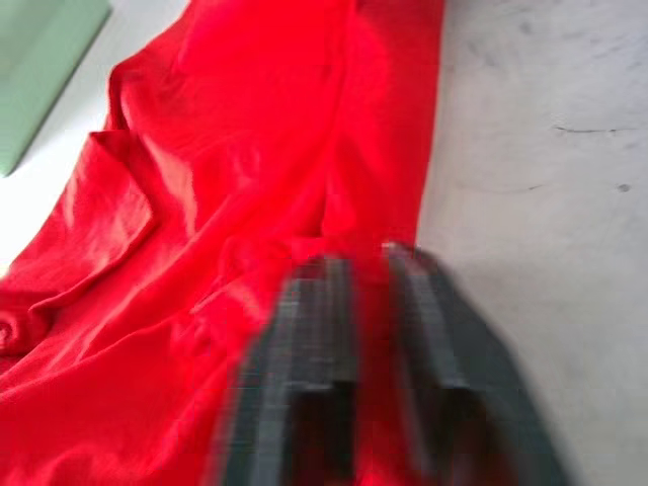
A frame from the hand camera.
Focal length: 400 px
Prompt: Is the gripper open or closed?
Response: The gripper looks slightly open, with a narrow gap between its fingers.

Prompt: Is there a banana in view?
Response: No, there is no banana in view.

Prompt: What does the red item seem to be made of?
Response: It seems to be made of soft fabric.

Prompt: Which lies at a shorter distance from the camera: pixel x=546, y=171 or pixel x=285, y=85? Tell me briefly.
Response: That's pixel x=546, y=171.

